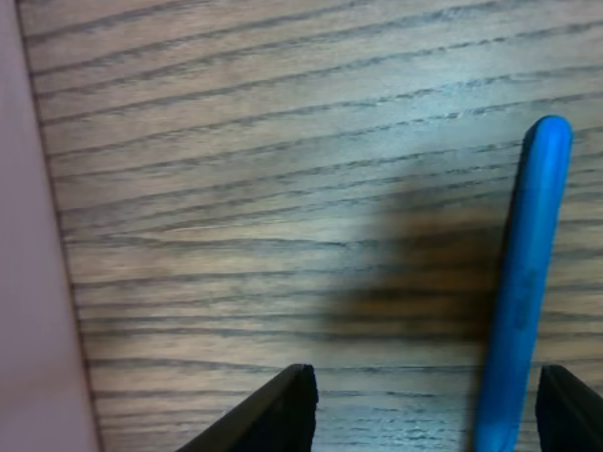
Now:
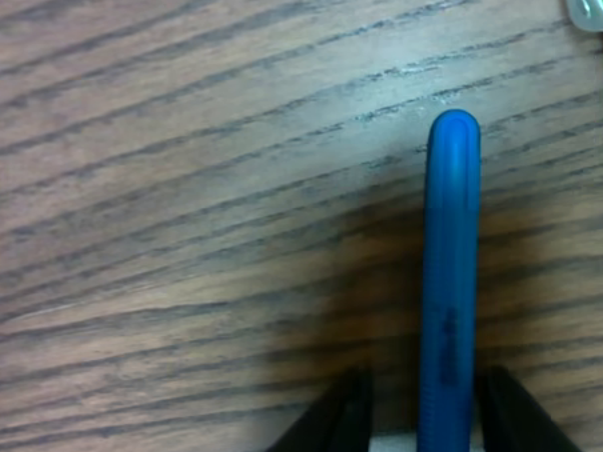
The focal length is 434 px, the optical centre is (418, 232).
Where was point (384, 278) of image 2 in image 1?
[471, 242]
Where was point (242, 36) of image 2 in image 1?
[390, 33]
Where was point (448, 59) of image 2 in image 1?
[550, 75]
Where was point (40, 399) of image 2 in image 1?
[179, 298]
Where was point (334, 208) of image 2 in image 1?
[440, 180]
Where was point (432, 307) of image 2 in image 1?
[514, 267]
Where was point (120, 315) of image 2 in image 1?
[254, 240]
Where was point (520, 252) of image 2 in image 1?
[585, 238]
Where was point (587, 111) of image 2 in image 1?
out of view
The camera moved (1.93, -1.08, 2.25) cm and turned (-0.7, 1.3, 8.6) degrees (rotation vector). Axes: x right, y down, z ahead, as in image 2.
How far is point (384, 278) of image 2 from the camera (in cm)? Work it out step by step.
In image 1: (471, 242)
Lens distortion: small
Corrected for the turn = (471, 242) rotated by (0.7, -1.3, -8.6) degrees = (462, 229)
Parallax in x = 462 − 384 = 78 px
Pixels from centre = 462 − 418 = 44 px
Depth = (focal length × move right − pixels from centre × move ahead) ÷ parallax = (434 × 1.93 − 44 × 2.25) ÷ 78 = (837.62 − 99) ÷ 78 = 738.62 ÷ 78 = 9.5 cm
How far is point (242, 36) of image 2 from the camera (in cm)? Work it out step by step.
In image 1: (390, 33)
Lens distortion: small
Corrected for the turn = (390, 33) rotated by (0.7, -1.3, -8.6) degrees = (350, 33)
Parallax in x = 350 − 242 = 108 px
Pixels from centre = 350 − 418 = -68 px
Depth = (focal length × move right − pixels from centre × move ahead) ÷ parallax = (434 × 1.93 − (-68) × 2.25) ÷ 108 = (837.62 − (-153)) ÷ 108 = 990.62 ÷ 108 = 9.2 cm
